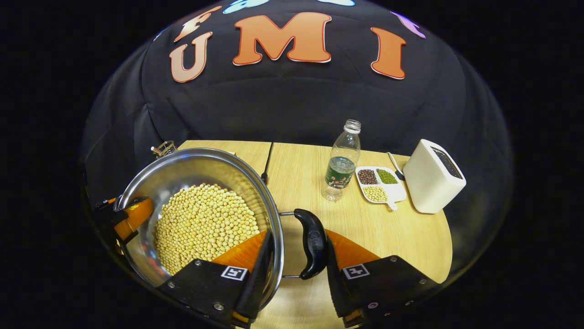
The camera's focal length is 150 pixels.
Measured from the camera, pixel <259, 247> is 98 mm away.
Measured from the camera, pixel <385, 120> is 520 mm away.
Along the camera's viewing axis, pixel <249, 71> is 398 mm out.
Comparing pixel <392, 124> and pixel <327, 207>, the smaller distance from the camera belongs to pixel <327, 207>.
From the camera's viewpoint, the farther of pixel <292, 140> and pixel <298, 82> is pixel <292, 140>.
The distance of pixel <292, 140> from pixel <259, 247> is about 576 mm.
